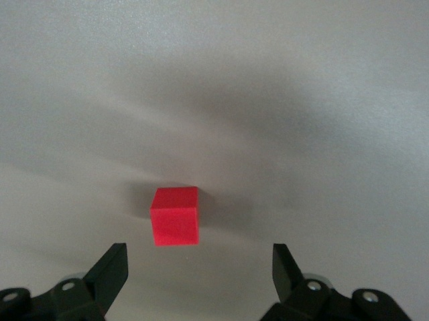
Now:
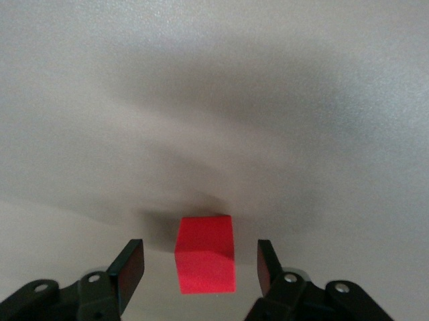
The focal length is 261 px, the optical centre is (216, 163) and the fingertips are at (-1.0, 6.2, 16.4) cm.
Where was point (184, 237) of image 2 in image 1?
[158, 200]
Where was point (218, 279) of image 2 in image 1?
[184, 233]
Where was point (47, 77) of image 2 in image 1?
[52, 71]
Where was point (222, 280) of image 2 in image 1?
[188, 234]
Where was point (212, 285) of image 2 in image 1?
[179, 238]
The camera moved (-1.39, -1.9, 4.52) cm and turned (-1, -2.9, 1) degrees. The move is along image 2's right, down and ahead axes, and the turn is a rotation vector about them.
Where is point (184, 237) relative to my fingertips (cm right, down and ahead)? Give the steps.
Match in image 1: (158, 200)
Lens distortion: small
Corrected for the turn = (158, 200) rotated by (1, 2.9, -1) degrees = (172, 196)
Parallax in y = 196 - 237 = -41 px
Pixels from centre = 196 - 163 = 33 px
Depth = (focal length * move down - pixels from centre * move ahead) / parallax = (261 * (-1.9) - 33 * 4.52) / (-41) = (-495.9 - 149.16) / (-41) = -645.06 / (-41) = 15.7 cm
Right of the camera = (x - centre x) * depth / focal length = (184 - 216) * 15.7 / 261 = -1.9 cm
Down from the camera = (y - centre y) * depth / focal length = (237 - 163) * 15.7 / 261 = 4.5 cm
Offset = (right, down, depth) - fingertips = (-1.9, 4.5, 15.7) - (-1.0, 6.2, 16.4) = (-0.9, -1.7, -0.7) cm
Between the fingers? no
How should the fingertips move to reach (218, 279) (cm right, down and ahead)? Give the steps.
Match in image 1: (184, 233)
Lens distortion: small
Corrected for the turn = (184, 233) rotated by (1, 2.9, -1) degrees = (199, 228)
Parallax in y = 228 - 279 = -51 px
Pixels from centre = 228 - 163 = 65 px
Depth = (focal length * move down - pixels from centre * move ahead) / parallax = (261 * (-1.9) - 65 * 4.52) / (-51) = (-495.9 - 293.8) / (-51) = -789.7 / (-51) = 15.5 cm
Right of the camera = (x - centre x) * depth / focal length = (218 - 216) * 15.5 / 261 = 0.1 cm
Down from the camera = (y - centre y) * depth / focal length = (279 - 163) * 15.5 / 261 = 6.9 cm
Offset = (right, down, depth) - fingertips = (0.1, 6.9, 15.5) - (-1.0, 6.2, 16.4) = (1.1, 0.7, -0.9) cm
Between the fingers? yes
